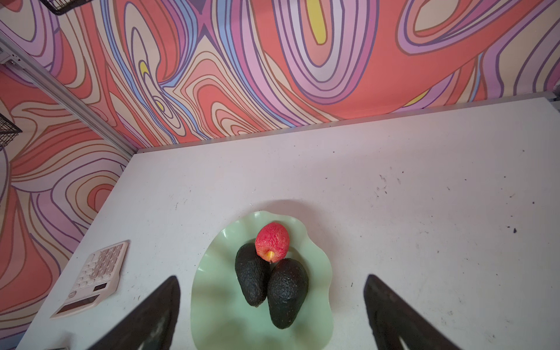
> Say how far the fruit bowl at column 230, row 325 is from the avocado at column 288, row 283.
0.129 m.
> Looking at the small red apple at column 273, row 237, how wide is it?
0.052 m.
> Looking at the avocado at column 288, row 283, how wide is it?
0.055 m.
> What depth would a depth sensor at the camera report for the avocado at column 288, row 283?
0.285 m.
